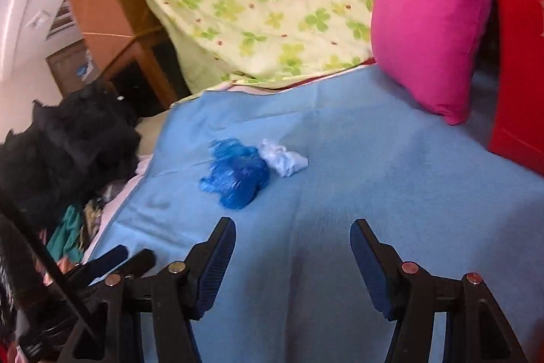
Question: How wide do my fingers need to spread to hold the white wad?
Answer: Maybe 3.5cm.

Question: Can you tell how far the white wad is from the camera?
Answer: Estimated at 30.9cm.

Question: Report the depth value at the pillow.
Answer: Depth: 23.7cm.

